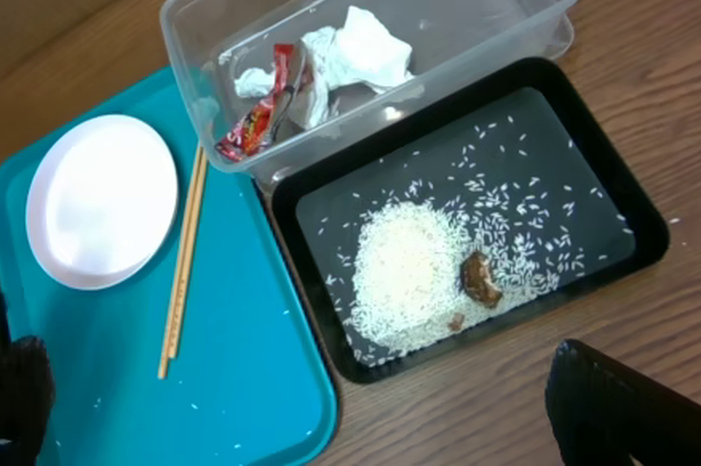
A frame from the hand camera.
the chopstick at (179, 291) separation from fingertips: 436 millimeters
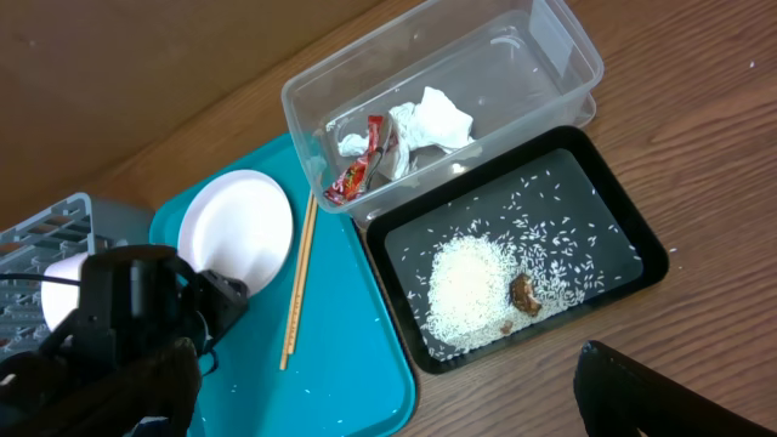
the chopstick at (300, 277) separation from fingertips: 438 millimeters
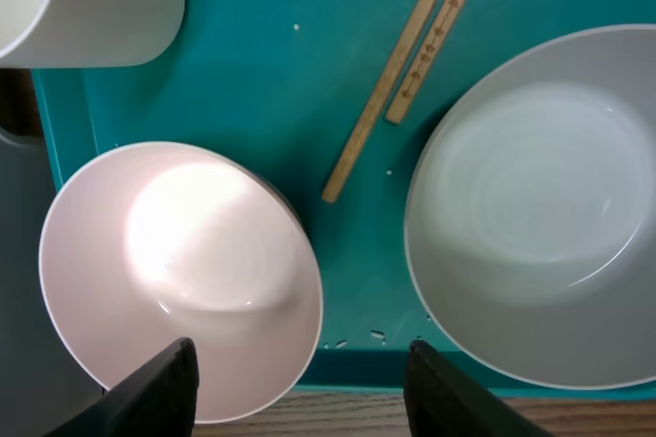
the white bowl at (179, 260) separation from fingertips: 123 millimeters
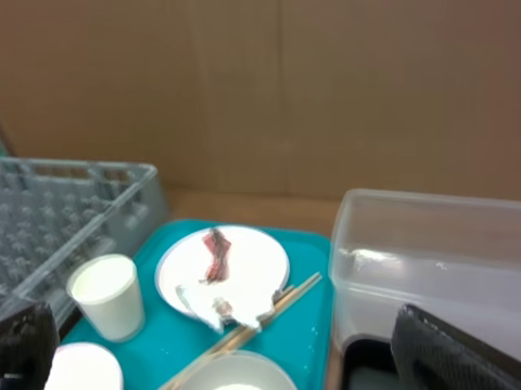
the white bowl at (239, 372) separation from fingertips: 291 millimeters
